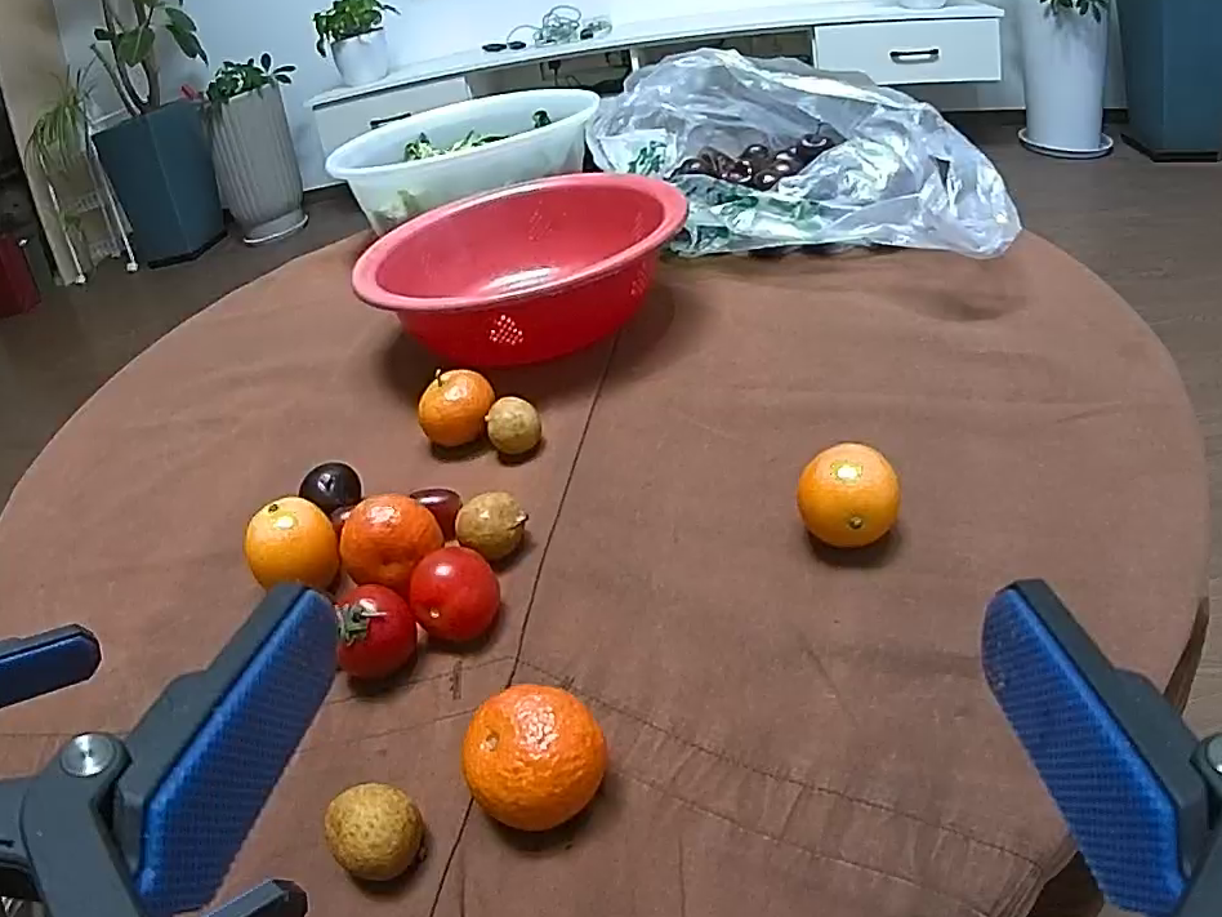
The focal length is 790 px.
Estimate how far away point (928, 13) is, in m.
1.903
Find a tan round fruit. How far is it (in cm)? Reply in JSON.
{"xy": [371, 820], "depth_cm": 17.5}
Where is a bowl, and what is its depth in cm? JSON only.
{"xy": [514, 244], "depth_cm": 52.8}
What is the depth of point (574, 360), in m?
0.425
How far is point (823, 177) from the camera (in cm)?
48.1
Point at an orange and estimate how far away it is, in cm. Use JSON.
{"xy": [536, 744], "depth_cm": 18.3}
